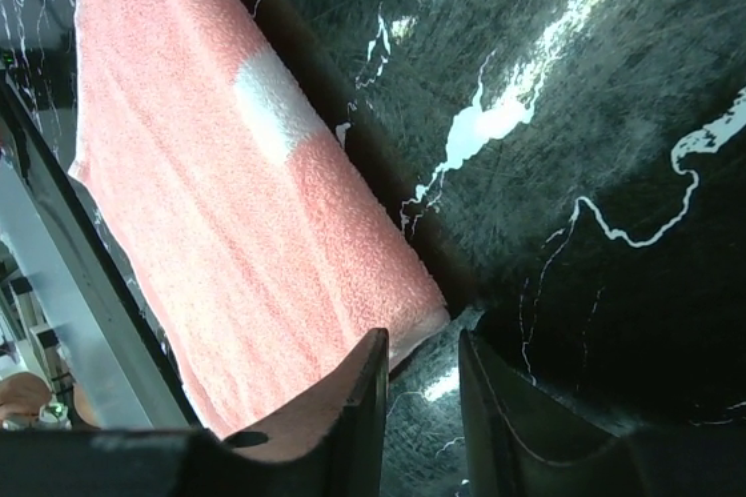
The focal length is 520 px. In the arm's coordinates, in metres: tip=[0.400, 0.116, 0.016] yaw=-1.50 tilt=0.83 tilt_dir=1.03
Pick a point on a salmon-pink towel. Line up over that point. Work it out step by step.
Salmon-pink towel: pixel (268, 256)
Spot straight below the gripper: (423, 340)
Error right in the picture ≈ -0.083 m
Error up in the picture ≈ 0.003 m
Picture right, in the arm's axes = (cos(yaw), sin(yaw)) = (cos(-1.50), sin(-1.50)) = (0.071, -0.997)
Picture up, in the arm's axes = (-sin(yaw), cos(yaw)) = (0.997, 0.071)
Move = error right × picture right + error up × picture up = -0.083 × (0.071, -0.997) + 0.003 × (0.997, 0.071) = (-0.003, 0.083) m
Target = tip + move = (0.400, 0.116) + (-0.003, 0.083) = (0.397, 0.199) m
Length of the move = √((-0.003)² + 0.083²) = 0.083 m
Lined up before the move (within 0.02 m)? 0.083 ≥ 0.02, so no
